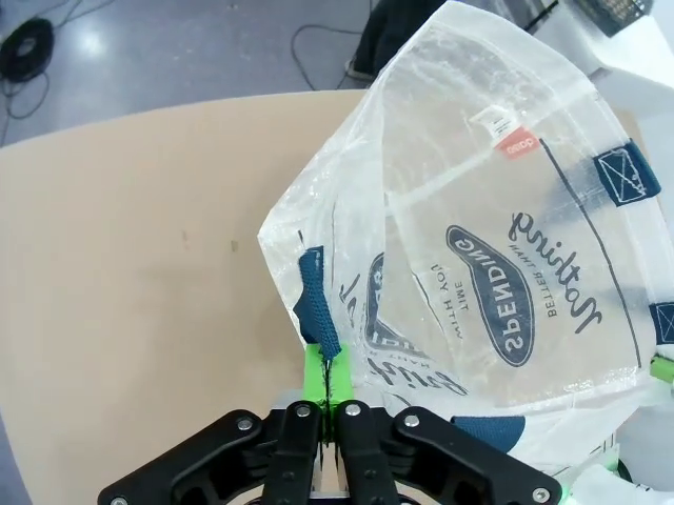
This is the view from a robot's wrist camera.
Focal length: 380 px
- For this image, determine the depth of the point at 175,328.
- 400 millimeters.
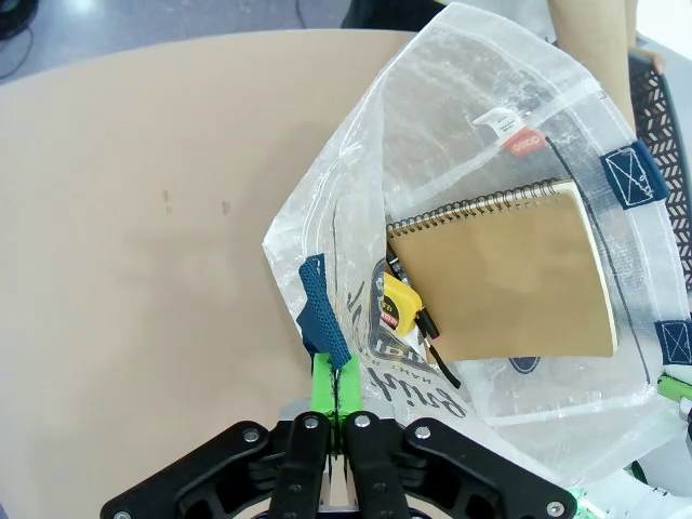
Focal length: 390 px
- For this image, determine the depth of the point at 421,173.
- 295 millimeters.
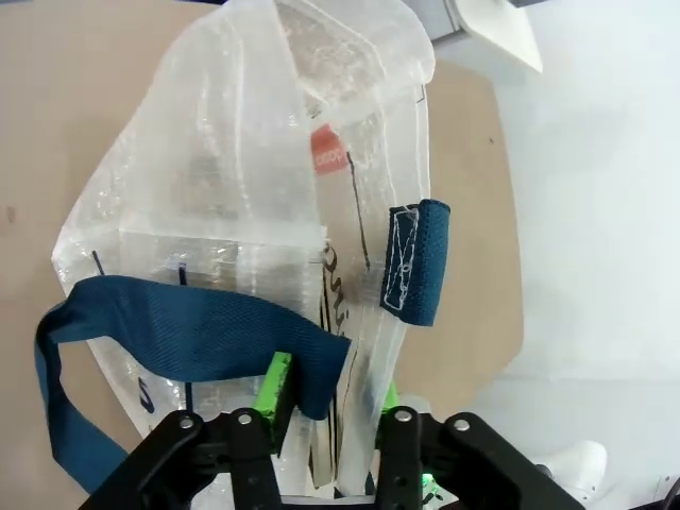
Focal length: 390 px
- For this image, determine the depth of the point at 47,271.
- 235 millimeters.
